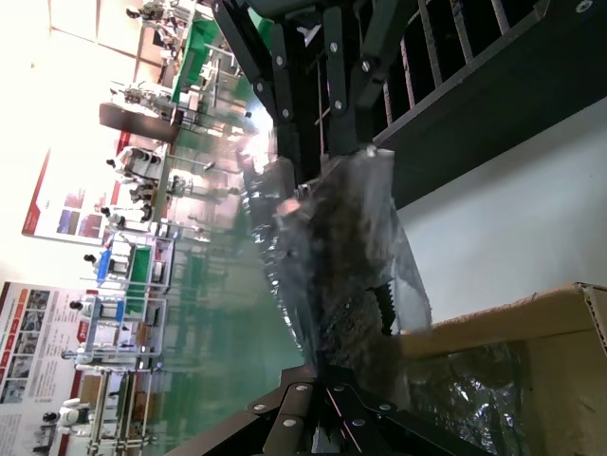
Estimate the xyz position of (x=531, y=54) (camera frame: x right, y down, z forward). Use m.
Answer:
(0.198, -0.147, 0.316)

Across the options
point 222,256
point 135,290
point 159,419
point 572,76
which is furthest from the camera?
point 135,290

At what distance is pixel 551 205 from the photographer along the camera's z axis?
391 millimetres

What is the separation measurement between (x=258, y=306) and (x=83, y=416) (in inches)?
178.08

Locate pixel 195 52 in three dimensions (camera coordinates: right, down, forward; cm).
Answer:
(-148.6, -244.7, 522.5)

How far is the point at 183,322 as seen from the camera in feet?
17.435

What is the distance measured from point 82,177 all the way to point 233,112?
155.92 inches

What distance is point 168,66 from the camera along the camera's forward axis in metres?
6.916

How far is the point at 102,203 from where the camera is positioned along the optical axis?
276.74 inches

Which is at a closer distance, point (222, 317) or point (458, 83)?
point (458, 83)

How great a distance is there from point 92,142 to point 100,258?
102.72 inches

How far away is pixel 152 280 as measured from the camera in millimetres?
6294

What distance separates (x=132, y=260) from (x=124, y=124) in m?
2.634

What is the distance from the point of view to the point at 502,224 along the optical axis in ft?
1.433

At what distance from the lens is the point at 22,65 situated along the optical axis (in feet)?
21.730

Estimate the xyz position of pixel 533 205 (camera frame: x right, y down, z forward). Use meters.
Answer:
(0.257, -0.023, 0.408)

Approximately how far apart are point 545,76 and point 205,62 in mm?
5835

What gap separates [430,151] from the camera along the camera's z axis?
450 millimetres

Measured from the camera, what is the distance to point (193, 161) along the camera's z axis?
6.331 meters

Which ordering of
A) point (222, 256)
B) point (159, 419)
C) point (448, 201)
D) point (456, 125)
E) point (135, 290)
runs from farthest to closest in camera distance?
1. point (135, 290)
2. point (159, 419)
3. point (222, 256)
4. point (448, 201)
5. point (456, 125)

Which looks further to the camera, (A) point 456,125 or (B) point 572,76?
(A) point 456,125

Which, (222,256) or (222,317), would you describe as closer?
(222,317)

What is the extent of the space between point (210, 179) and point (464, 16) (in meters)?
5.223
